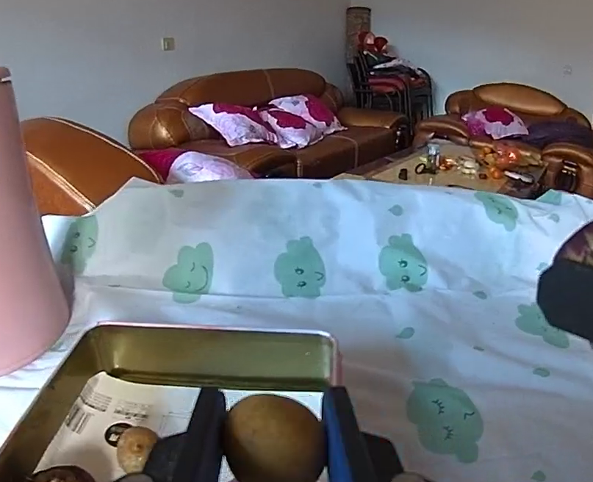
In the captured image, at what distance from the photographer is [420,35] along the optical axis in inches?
161.26

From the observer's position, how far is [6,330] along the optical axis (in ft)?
0.879

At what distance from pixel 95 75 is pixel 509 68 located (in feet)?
11.702

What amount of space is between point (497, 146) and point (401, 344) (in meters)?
2.397

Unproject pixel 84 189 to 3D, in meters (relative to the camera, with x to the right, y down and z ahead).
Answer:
(-0.545, -0.142, 1.067)

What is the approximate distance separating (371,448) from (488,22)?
4.613 meters

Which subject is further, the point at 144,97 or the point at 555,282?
the point at 144,97

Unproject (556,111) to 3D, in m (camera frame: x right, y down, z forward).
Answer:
(2.265, -1.180, 3.341)

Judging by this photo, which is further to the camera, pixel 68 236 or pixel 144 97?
pixel 144 97

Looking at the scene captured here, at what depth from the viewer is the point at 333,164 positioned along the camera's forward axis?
8.865 feet

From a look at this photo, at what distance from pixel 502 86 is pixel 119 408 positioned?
421.2cm

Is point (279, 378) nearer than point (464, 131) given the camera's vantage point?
Yes

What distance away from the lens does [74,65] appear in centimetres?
217.9

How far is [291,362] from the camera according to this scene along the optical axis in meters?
0.245

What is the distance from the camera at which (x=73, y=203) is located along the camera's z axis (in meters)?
1.055

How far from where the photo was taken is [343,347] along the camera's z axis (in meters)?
0.301

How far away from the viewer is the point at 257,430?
97mm

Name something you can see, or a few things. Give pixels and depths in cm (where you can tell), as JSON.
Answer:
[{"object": "open metal tin", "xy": [213, 347], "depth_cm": 25.0}, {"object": "cloud-print tablecloth", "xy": [433, 300], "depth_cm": 35.3}, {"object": "small tan fruit", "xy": [137, 447]}, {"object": "small round brown fruit", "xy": [275, 444], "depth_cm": 9.5}]
